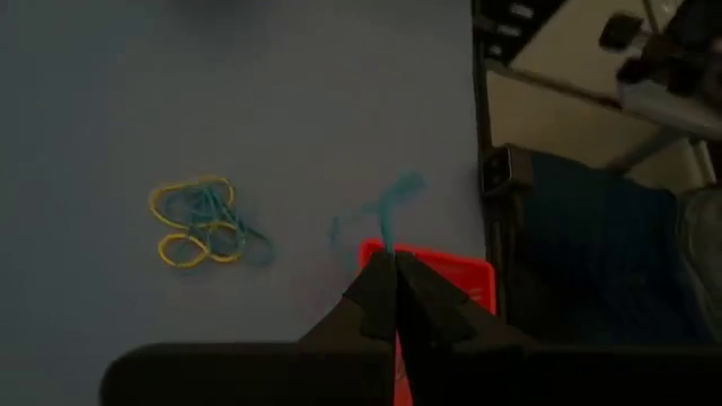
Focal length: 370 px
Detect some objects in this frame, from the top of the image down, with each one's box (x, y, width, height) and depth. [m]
yellow string: [148, 176, 95, 92], 0.302 m
red plastic basket: [359, 239, 137, 167], 0.303 m

